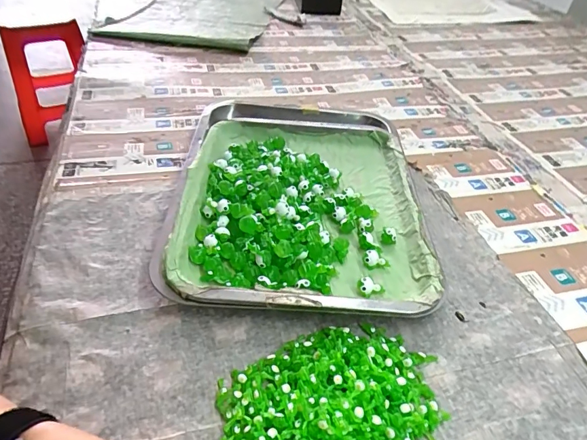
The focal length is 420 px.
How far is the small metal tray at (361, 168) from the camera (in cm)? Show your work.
Edges: (148, 267), (441, 268)
Physical size: about 33.0 cm
Size in pixels = sqrt((441 - 148)^2 + (268 - 267)^2) = 293 px
Depth = focal length * physical size / size in pixels = 420 * 33.0 / 293 = 47.3 cm
